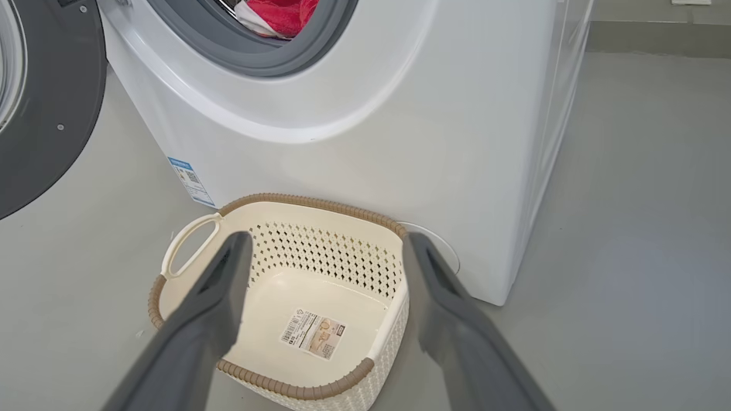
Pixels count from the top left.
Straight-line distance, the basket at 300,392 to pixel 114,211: 657 mm.
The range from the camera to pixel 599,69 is 835 mm.
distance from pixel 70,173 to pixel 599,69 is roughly 1251 mm
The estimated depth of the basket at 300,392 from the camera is 307 mm.
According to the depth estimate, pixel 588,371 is 427 mm from the camera.
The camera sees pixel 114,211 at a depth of 742 mm.
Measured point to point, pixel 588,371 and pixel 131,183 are 870 mm apart.
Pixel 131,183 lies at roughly 802 mm from the camera.
